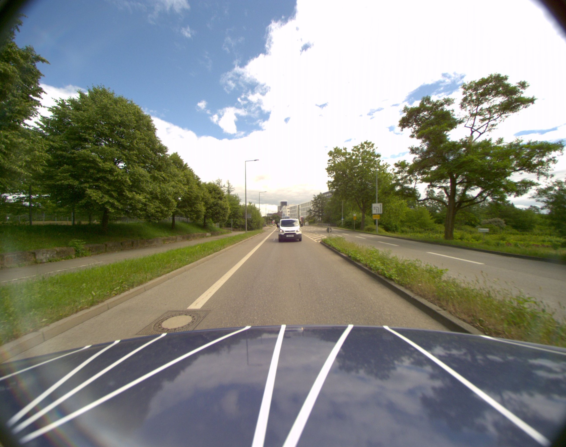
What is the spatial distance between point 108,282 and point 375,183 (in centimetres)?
3470

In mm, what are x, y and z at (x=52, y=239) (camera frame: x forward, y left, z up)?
(11894, 13882, -833)

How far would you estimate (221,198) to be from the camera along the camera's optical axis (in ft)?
109

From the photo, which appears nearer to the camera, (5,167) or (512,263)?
(5,167)

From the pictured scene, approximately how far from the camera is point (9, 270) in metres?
8.63

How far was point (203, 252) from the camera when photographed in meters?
10.3

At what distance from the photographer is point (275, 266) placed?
794 centimetres

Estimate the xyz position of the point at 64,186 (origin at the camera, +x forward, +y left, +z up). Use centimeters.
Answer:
(1098, 1213, 219)

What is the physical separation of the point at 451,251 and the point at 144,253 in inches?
738

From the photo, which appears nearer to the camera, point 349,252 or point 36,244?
point 349,252

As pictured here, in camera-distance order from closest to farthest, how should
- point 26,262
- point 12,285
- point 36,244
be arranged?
1. point 12,285
2. point 26,262
3. point 36,244

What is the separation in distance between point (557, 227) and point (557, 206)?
1.29 m

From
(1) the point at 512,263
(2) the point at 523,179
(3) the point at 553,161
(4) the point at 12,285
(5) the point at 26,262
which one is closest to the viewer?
(4) the point at 12,285

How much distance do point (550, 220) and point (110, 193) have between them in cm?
2276

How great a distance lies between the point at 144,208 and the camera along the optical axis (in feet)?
47.1

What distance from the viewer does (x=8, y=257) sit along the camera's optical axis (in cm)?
865

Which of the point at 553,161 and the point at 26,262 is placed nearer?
the point at 26,262

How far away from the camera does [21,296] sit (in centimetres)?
413

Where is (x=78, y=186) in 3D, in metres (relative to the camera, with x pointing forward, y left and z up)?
(11.83, 12.25, 2.35)

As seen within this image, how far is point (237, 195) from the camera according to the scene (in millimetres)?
54729

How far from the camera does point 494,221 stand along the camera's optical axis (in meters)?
66.0

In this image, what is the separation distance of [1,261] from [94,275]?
7.46 m

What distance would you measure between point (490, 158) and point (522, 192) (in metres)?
3.55
